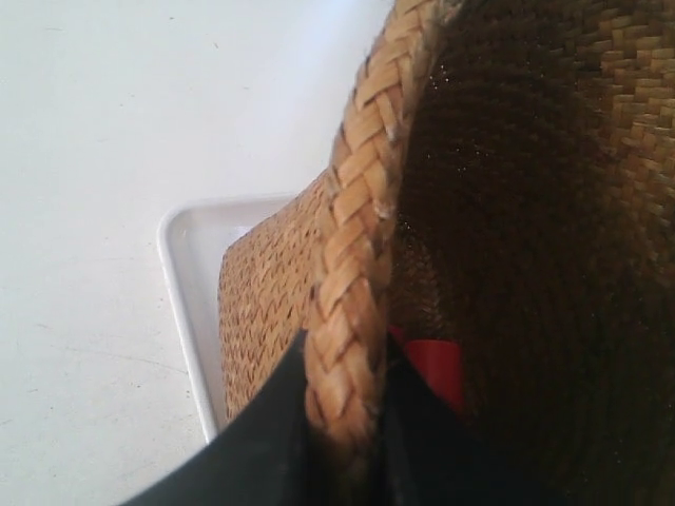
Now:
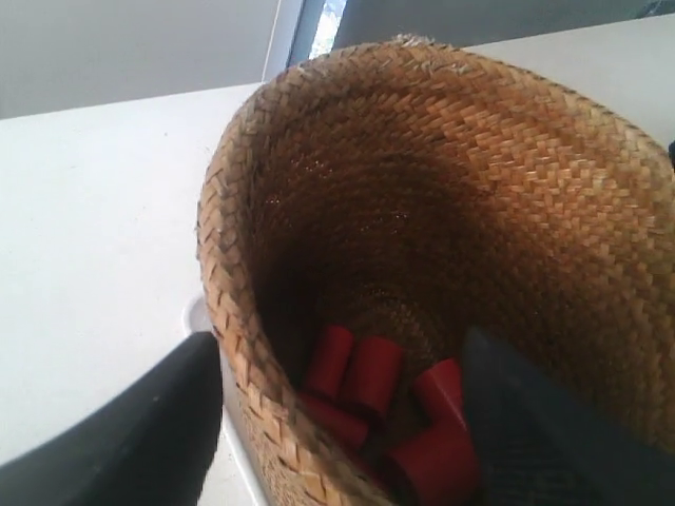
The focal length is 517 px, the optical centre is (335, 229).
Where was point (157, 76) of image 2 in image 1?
out of view
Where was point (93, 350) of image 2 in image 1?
[45, 246]
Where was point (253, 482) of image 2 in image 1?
[207, 427]
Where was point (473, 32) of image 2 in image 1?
out of view
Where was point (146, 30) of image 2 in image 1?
out of view
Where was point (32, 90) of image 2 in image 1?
out of view
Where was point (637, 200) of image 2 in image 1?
out of view
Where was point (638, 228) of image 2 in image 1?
out of view
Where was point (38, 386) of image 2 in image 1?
out of view
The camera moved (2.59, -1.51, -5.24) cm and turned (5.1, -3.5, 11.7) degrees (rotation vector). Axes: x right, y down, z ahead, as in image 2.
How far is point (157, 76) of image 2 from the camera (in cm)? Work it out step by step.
Match in image 1: out of view, so can't triangulate
Estimated depth ≈ 76.8 cm
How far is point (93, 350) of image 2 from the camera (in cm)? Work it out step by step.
Match in image 1: (45, 246)
Lens distortion: small
Corrected for the turn = (45, 246) rotated by (-5.1, 3.5, -11.7) degrees = (96, 345)
Disparity in y = 345 − 350 = -5 px, too small to triangulate
Estimated depth ≈ 38.6 cm
